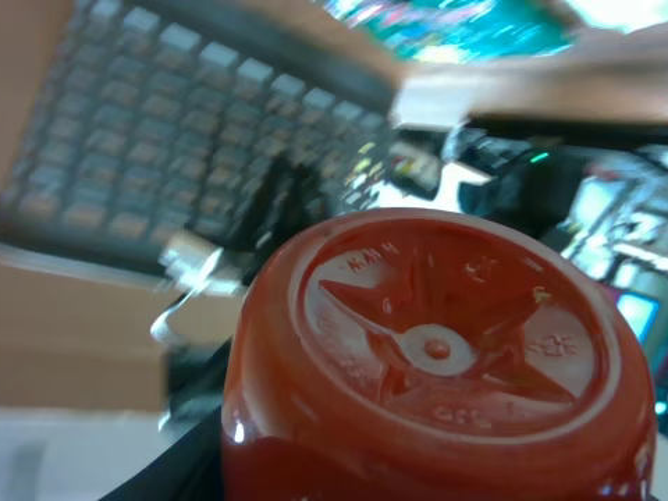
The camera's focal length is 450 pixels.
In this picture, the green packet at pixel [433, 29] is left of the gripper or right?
right

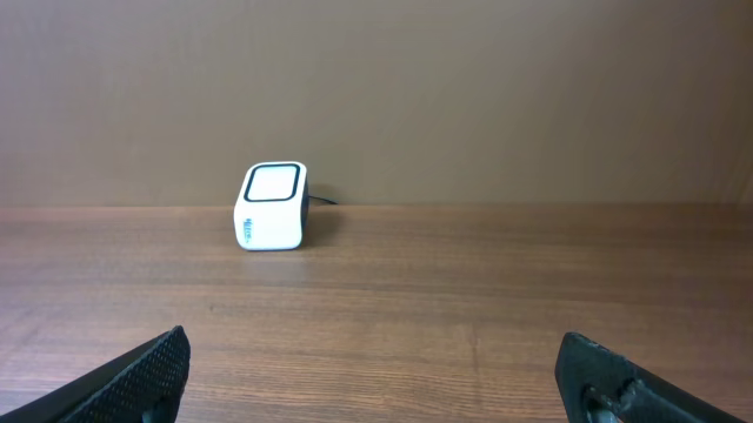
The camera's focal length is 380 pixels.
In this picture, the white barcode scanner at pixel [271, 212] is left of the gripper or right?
left

